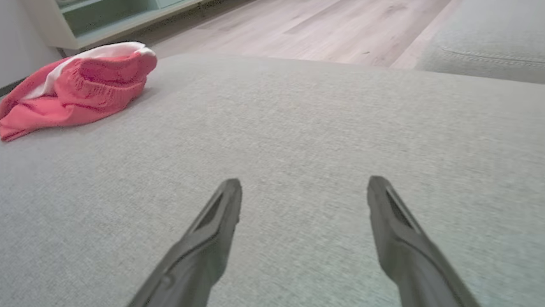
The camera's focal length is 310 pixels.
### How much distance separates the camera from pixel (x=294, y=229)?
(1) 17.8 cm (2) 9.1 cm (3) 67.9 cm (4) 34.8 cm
1

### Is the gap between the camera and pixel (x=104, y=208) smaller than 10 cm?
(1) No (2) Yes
1

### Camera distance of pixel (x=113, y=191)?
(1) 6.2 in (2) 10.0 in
2

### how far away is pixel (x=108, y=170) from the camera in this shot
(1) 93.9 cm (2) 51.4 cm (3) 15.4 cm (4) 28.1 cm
4

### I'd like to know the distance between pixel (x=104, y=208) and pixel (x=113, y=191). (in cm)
1.8 cm

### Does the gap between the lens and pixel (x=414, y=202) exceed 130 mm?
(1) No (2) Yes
2

